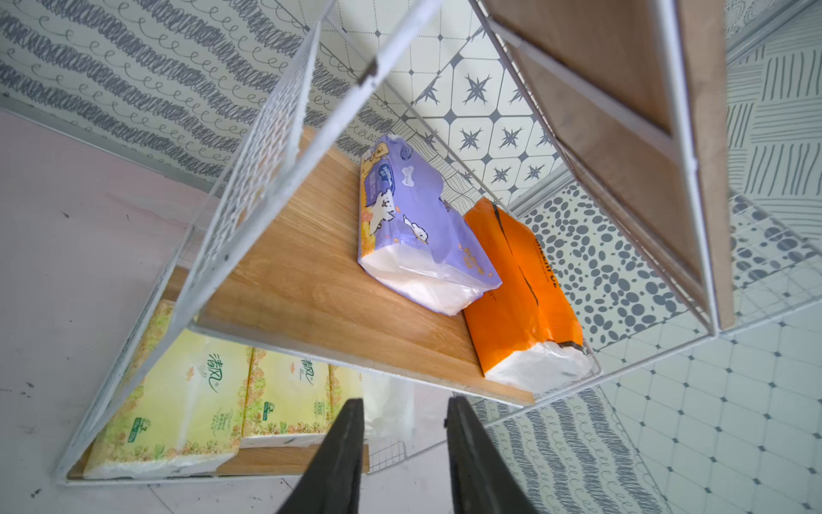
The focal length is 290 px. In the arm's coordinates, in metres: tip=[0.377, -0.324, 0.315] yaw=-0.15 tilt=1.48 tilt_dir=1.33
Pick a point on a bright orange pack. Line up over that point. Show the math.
Bright orange pack: at (523, 324)
Spot straight below the gripper: below the picture
Gap right in the picture ≈ 0.112 m
Gap up in the picture ≈ 0.099 m
Picture right, in the arm's axes = (cos(yaw), sin(yaw)) = (cos(-0.15), sin(-0.15)) = (0.989, -0.149)
Picture up, in the arm's axes = (-sin(yaw), cos(yaw)) = (0.149, 0.989)
Move = gap right × picture right + gap up × picture up = 0.112 × (0.989, -0.149) + 0.099 × (0.149, 0.989) = (0.126, 0.081) m
Target = tip + move = (0.377, -0.324) + (0.126, 0.081) = (0.503, -0.243) m
Distance to move = √(0.126² + 0.081²) = 0.150 m
Lined up before moving (within 0.02 m)? 0.150 ≥ 0.02, so no
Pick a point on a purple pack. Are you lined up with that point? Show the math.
Purple pack: at (421, 250)
Spot straight below the gripper: below the picture
Gap right in the picture ≈ 0.016 m
Gap up in the picture ≈ 0.107 m
Picture right, in the arm's axes = (cos(yaw), sin(yaw)) = (cos(-0.15), sin(-0.15)) = (0.989, -0.149)
Picture up, in the arm's axes = (-sin(yaw), cos(yaw)) = (0.149, 0.989)
Move = gap right × picture right + gap up × picture up = 0.016 × (0.989, -0.149) + 0.107 × (0.149, 0.989) = (0.032, 0.103) m
Target = tip + move = (0.377, -0.324) + (0.032, 0.103) = (0.409, -0.221) m
Distance to move = √(0.032² + 0.103²) = 0.108 m
Lined up (within 0.02 m)? 0.108 ≥ 0.02, so no
